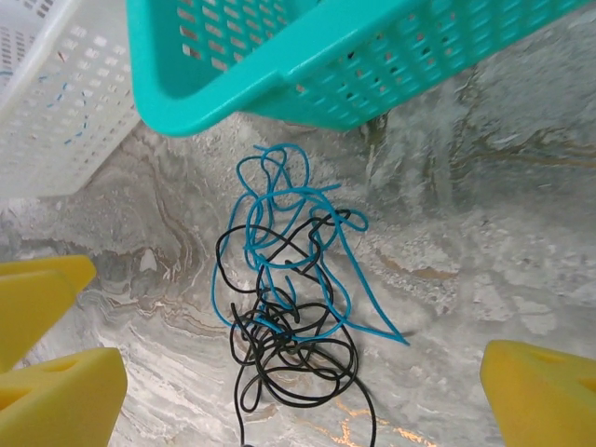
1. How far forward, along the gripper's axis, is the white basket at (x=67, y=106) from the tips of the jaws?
approx. 19.7 cm
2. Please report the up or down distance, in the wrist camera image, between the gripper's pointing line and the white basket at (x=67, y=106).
up by 3.8 cm
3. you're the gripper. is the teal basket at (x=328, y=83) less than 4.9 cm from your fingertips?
nope
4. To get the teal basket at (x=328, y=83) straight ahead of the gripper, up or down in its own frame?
up
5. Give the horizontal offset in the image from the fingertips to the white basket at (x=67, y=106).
left by 16.4 cm
